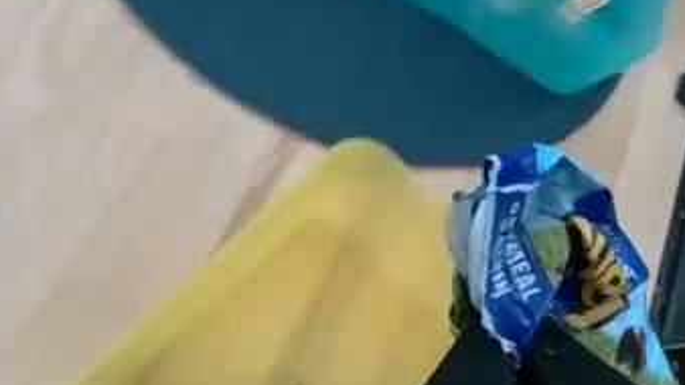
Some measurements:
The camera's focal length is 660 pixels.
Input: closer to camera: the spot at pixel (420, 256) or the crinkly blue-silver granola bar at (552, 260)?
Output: The crinkly blue-silver granola bar at (552, 260).
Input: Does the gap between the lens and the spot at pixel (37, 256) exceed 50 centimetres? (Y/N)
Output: N.
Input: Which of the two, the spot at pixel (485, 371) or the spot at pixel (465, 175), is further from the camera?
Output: The spot at pixel (465, 175).
